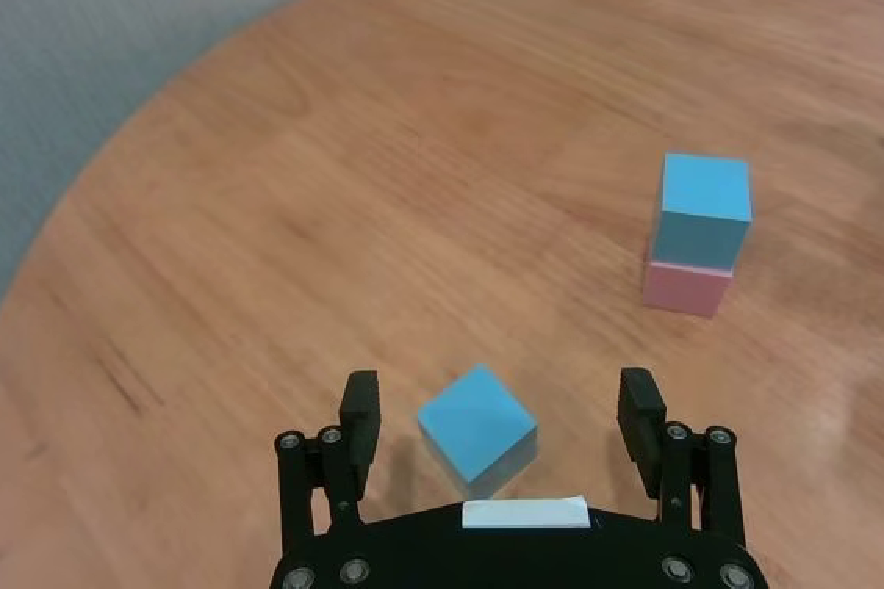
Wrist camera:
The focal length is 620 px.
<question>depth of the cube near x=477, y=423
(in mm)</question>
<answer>203 mm</answer>
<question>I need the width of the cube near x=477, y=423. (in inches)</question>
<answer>1.3 in</answer>
